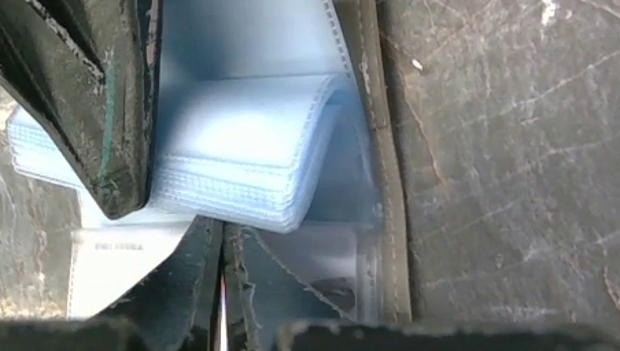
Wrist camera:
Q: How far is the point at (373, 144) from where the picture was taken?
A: 14.9 cm
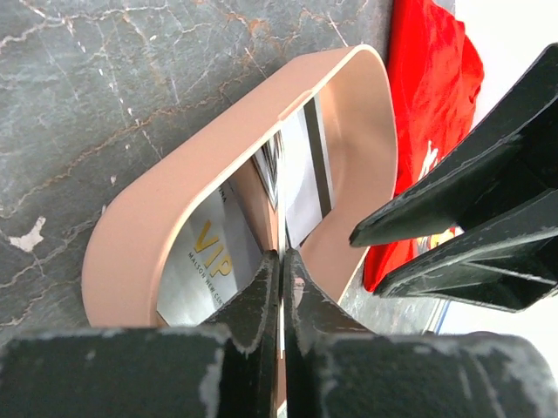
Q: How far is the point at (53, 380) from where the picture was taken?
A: 3.1 cm
